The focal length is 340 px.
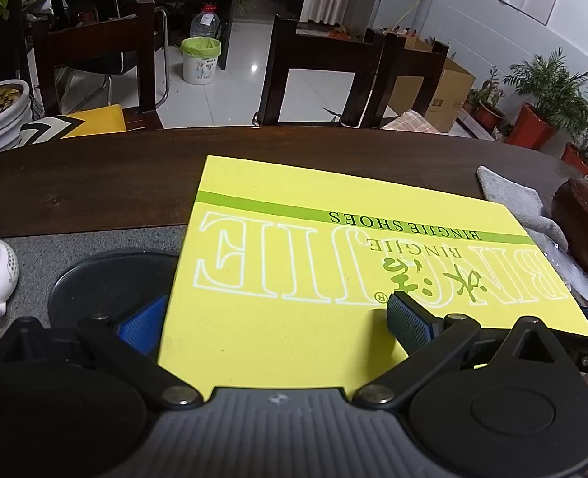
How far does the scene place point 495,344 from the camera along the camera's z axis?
89 mm

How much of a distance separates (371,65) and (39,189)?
106.9cm

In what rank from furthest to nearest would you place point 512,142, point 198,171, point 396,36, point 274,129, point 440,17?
point 440,17 > point 512,142 > point 396,36 > point 274,129 > point 198,171

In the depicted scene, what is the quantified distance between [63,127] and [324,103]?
6.258ft

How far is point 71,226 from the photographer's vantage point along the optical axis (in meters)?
0.351

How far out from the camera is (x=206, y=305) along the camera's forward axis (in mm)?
138

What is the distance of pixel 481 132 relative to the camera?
2.358 meters

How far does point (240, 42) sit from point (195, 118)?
4.965 feet

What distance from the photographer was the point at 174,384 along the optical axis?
0.066 metres

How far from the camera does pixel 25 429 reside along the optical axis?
3.9cm

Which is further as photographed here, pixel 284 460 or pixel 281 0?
pixel 281 0

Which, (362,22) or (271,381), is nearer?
(271,381)

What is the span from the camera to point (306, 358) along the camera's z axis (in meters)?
0.131

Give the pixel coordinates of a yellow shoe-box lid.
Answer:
(317, 277)

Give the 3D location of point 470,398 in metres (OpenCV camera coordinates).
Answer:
(0.038, 0.034, 0.059)

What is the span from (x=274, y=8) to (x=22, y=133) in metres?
3.355

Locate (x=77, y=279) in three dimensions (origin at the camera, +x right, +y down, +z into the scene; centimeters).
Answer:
(-23.6, 4.8, 31.4)

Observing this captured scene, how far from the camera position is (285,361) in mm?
128
